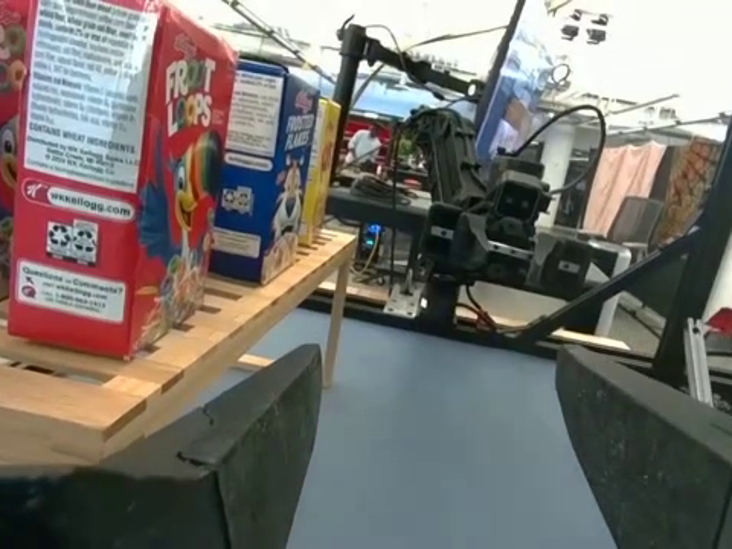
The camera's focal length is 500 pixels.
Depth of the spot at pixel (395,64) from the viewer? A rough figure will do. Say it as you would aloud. fifty inches
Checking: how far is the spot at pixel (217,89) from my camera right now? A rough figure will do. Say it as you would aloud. eight inches
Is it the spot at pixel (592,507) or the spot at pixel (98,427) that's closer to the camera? the spot at pixel (98,427)
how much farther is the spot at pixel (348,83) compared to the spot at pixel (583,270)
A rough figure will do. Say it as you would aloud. twenty-seven inches
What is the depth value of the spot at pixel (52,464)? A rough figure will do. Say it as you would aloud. six inches
